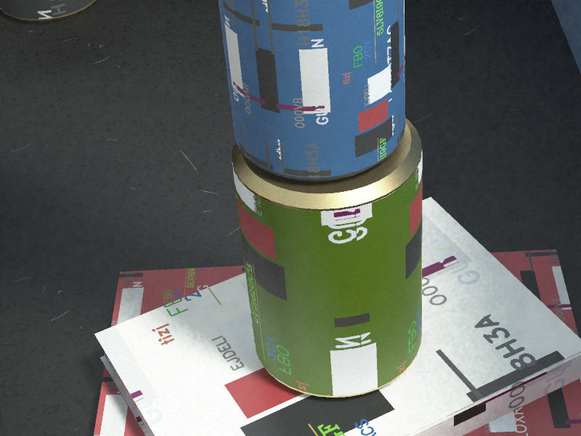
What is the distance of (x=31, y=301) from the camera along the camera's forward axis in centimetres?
61.0

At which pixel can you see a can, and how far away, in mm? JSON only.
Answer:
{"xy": [335, 272], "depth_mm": 462}

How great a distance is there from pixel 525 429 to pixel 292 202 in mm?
154

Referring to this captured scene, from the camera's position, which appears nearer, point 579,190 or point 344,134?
point 344,134

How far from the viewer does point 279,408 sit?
1.672 ft

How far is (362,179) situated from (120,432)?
167 mm

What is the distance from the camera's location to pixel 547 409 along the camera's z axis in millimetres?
521

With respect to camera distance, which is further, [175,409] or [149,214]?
[149,214]

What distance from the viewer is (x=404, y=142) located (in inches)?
18.24

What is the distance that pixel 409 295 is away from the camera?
0.491 meters

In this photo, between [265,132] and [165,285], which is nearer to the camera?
[265,132]

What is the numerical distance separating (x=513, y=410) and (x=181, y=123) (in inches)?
11.57

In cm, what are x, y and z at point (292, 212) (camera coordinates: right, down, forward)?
(0.1, -0.2, 44.6)

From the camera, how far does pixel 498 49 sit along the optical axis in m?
0.763

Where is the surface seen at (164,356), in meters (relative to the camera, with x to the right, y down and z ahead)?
(-0.056, 0.062, 0.538)

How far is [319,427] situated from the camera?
0.500 metres

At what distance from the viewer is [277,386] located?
0.519m

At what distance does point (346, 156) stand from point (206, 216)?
0.743ft
